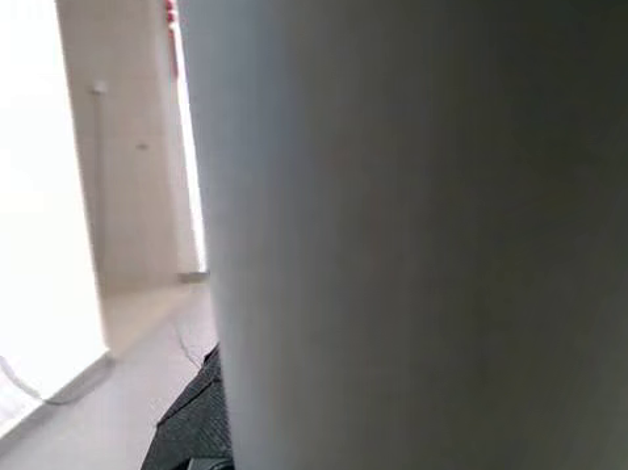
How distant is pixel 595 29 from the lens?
3.6 centimetres

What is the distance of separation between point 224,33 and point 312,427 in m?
0.04

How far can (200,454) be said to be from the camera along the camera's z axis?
66 millimetres

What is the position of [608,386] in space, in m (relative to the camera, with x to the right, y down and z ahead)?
(0.027, 0.014, 0.047)

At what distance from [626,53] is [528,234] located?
0.01 m

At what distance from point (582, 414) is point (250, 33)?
0.145 ft

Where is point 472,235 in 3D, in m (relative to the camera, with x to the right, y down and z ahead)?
(0.013, 0.000, 0.042)

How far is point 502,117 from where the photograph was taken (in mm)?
39

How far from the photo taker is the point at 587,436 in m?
0.05

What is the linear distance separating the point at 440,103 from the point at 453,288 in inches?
0.59

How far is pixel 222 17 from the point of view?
4.2cm

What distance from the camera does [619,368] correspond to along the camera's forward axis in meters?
0.05

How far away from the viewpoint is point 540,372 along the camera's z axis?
0.149 ft

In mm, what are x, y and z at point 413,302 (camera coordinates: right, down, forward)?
(8, 6, 44)

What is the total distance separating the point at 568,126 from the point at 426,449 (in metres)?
0.03

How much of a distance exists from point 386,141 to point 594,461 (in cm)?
3.8

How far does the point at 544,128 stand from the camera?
0.04 meters

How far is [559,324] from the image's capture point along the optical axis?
4.4cm
